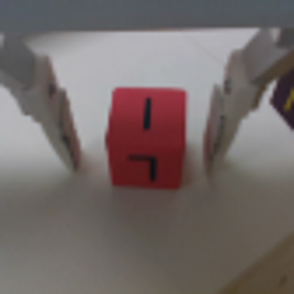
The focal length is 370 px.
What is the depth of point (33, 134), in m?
0.20
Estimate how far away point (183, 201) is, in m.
0.17
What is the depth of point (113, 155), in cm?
17.3
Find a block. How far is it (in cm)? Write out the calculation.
Location: (145, 134)
Endpoints: (106, 138), (183, 138)
Apparent size = 183 - 106 = 77 px
Real size ≈ 3.5 cm
Distance from the camera = focal length × real size / apparent size = 370 × 3.5 / 77 = 16.8 cm
